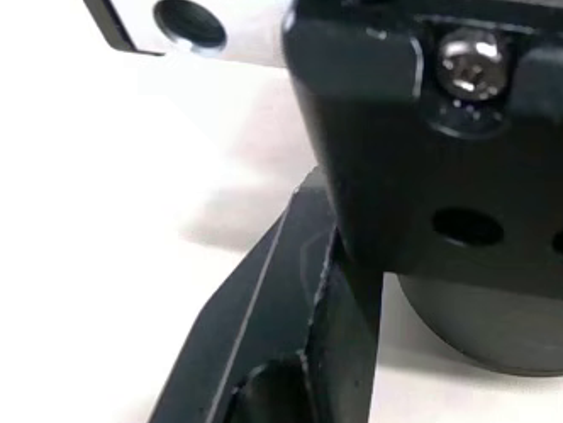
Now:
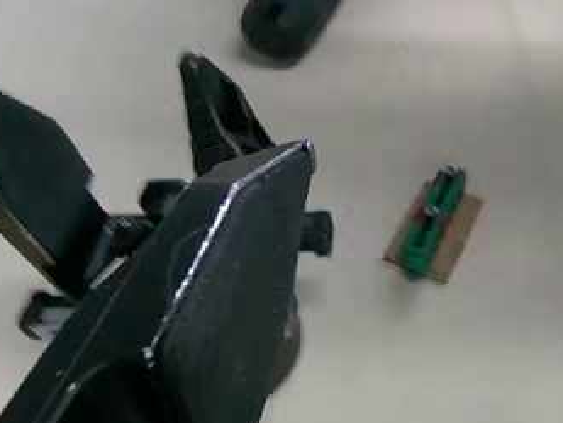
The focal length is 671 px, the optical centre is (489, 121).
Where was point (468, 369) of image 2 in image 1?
out of view
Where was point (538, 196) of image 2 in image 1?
out of view
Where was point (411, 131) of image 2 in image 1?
out of view
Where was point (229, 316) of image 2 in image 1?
on the gripper
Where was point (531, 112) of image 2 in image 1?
out of view
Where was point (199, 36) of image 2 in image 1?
out of view
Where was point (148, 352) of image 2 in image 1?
on the gripper
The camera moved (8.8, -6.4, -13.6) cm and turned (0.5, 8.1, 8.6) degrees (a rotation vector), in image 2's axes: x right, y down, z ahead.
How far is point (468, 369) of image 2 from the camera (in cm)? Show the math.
Same point in image 1: out of view, so can't triangulate
Depth ≈ 23.9 cm
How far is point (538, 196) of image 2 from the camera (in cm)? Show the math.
Same point in image 1: out of view, so can't triangulate
Depth ≈ 28.8 cm
